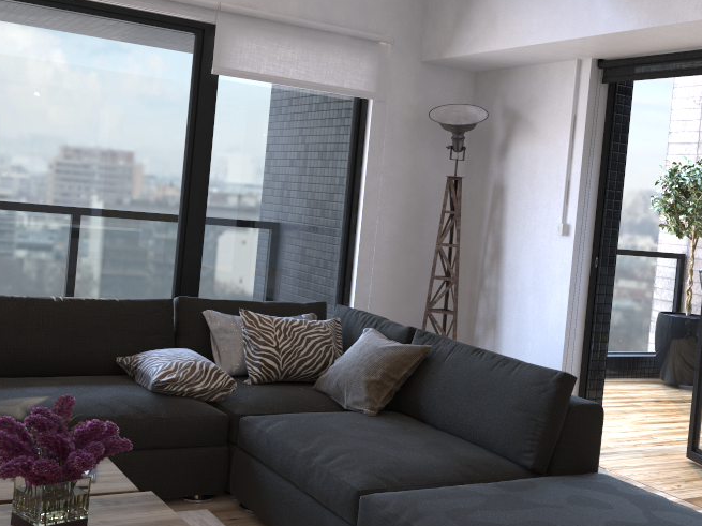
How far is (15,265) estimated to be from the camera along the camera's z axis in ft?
14.9

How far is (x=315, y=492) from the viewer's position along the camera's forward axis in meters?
3.12

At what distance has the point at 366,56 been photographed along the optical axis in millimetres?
5230

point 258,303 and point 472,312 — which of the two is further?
point 472,312

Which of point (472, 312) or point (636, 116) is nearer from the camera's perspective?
point (472, 312)

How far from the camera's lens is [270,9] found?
16.2 feet

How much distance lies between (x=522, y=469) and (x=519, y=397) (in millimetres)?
249

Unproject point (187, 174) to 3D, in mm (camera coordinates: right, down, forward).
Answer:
(-839, -457, 4885)

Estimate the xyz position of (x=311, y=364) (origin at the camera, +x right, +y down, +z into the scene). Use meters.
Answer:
(-0.17, 0.45, 4.23)

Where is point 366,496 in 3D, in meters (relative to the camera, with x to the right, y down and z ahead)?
(0.05, 0.70, 2.88)

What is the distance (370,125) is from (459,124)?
526 millimetres

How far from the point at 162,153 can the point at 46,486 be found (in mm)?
2792

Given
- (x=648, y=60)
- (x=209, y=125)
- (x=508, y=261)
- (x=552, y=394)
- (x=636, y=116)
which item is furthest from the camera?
(x=636, y=116)

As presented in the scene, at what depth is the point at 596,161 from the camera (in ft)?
15.8

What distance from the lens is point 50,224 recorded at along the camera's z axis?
15.1 ft

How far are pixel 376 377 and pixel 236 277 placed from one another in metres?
1.47

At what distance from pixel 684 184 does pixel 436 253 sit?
3093mm

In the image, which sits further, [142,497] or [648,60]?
[648,60]

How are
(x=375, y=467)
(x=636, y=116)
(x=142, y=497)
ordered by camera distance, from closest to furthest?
(x=142, y=497), (x=375, y=467), (x=636, y=116)

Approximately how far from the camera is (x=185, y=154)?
488 cm

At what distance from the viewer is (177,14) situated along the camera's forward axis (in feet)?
15.4

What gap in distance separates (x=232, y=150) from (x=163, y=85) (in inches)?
19.3

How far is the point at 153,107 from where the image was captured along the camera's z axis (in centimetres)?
479
